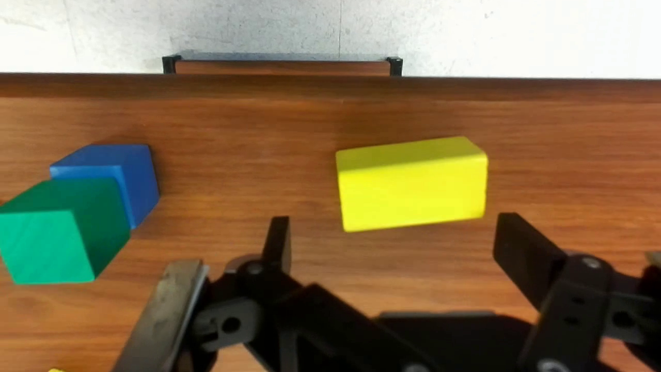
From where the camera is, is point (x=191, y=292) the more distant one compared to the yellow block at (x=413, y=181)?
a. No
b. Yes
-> a
